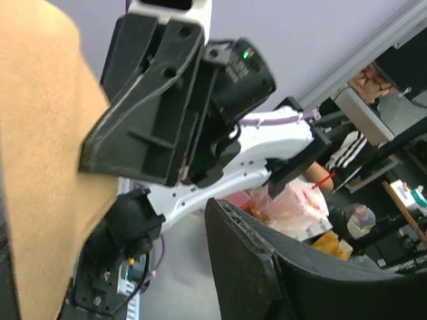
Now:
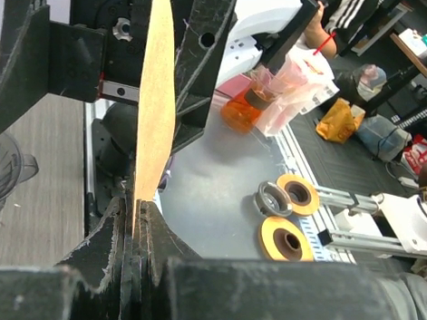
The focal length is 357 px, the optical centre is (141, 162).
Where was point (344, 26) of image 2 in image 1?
[342, 166]
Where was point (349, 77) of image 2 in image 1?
[340, 212]
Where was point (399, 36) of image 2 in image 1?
[390, 185]
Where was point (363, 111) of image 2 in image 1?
[350, 248]
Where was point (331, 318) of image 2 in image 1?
on the gripper
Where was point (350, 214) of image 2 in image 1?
out of view
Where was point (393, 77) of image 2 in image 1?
[381, 221]
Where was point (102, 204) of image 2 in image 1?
[81, 293]
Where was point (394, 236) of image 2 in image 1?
out of view
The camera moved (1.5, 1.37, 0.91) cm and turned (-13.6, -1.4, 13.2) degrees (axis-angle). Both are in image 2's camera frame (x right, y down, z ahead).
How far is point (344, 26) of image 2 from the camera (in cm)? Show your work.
Same point in image 1: (342, 166)
Lens distortion: small
Corrected for the turn = (342, 166) rotated by (13.6, 1.4, -13.2) degrees = (348, 30)
Parallax in x = 348 - 344 = 4 px, too small to triangulate
Depth ≈ 119.1 cm
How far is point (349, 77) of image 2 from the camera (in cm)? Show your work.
Same point in image 1: (340, 212)
Lens distortion: small
Corrected for the turn = (340, 212) rotated by (13.6, 1.4, -13.2) degrees = (350, 79)
Parallax in y = 79 - 77 = 2 px, too small to triangulate
Depth ≈ 300.7 cm
